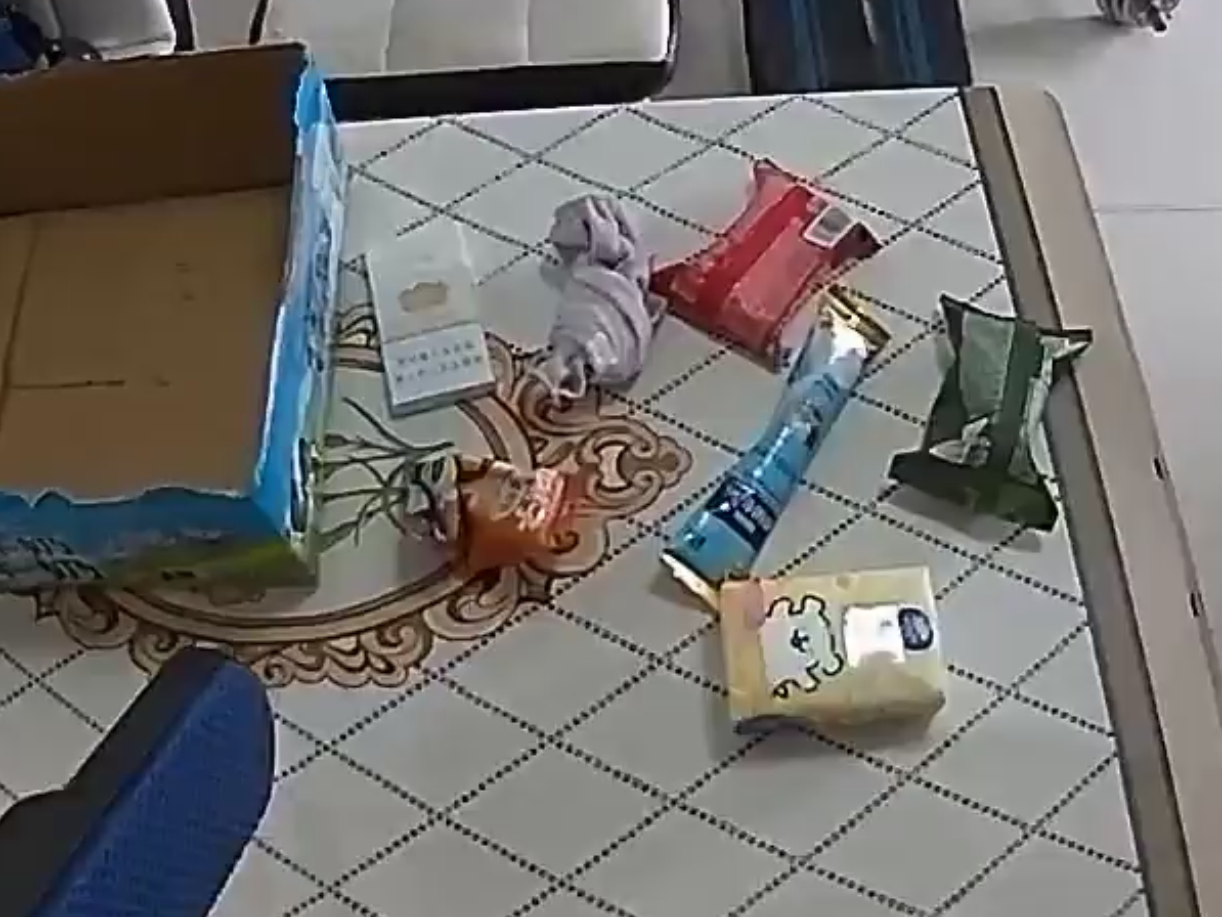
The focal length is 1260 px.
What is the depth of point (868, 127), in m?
0.755
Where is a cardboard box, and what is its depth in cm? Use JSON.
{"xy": [27, 342], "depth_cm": 62.5}
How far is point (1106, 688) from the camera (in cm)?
57.7
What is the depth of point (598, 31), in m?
1.201
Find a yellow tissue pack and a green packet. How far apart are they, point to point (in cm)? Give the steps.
Yellow tissue pack: at (823, 647), depth ≈ 53.5 cm
Green packet: at (971, 455), depth ≈ 59.9 cm
Gap in the image plane ≈ 10.6 cm
Depth gap = 59.9 - 53.5 = 6.4 cm
Distance = sqrt(gap in the image plane^2 + depth gap^2) = sqrt(10.6^2 + 6.4^2) = 12.4 cm
